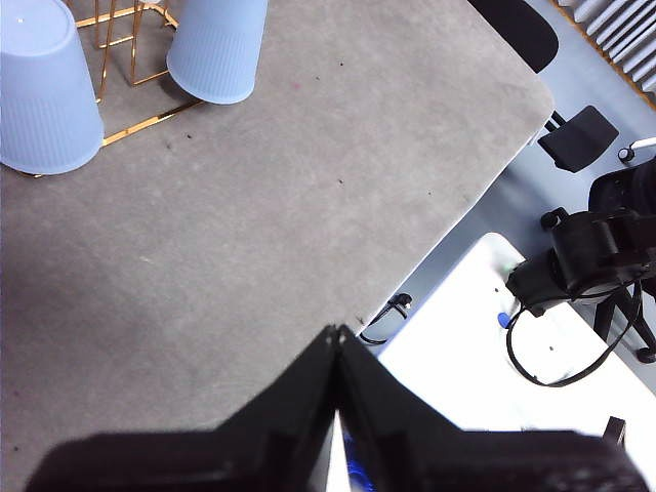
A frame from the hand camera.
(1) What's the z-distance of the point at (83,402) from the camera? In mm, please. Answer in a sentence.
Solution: Looking through the camera, the point at (83,402) is about 329 mm away.
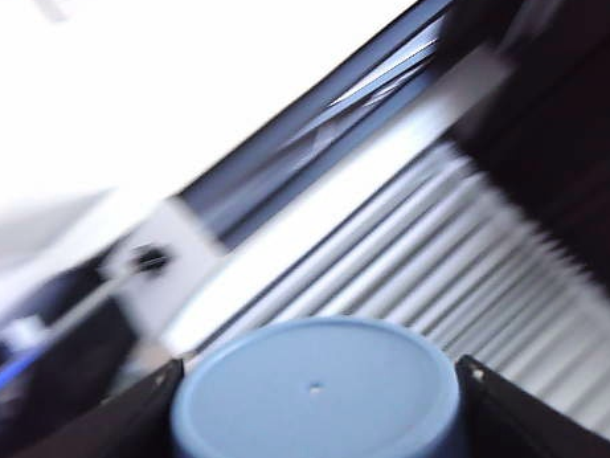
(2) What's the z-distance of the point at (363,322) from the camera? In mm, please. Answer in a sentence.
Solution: Looking through the camera, the point at (363,322) is about 124 mm away.
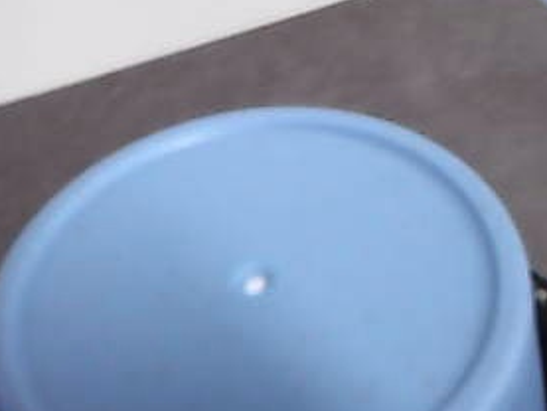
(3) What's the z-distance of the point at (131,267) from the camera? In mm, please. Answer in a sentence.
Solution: Looking through the camera, the point at (131,267) is about 96 mm away.
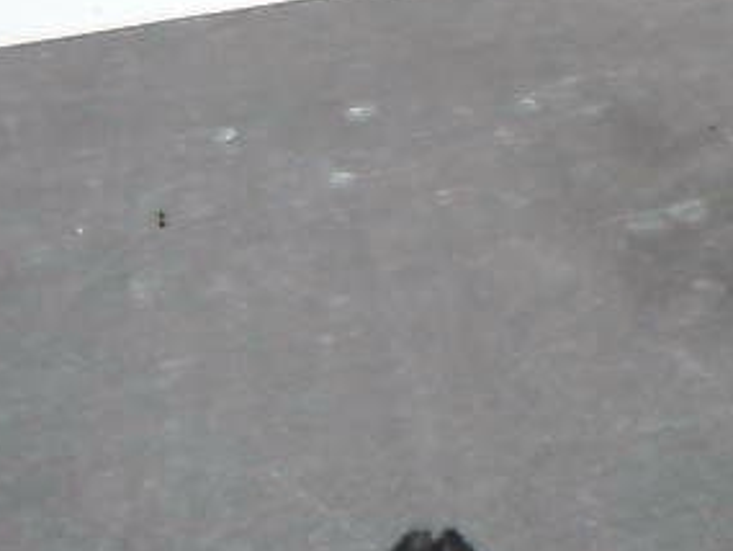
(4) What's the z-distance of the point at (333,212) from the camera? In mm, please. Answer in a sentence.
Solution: Looking through the camera, the point at (333,212) is about 471 mm away.
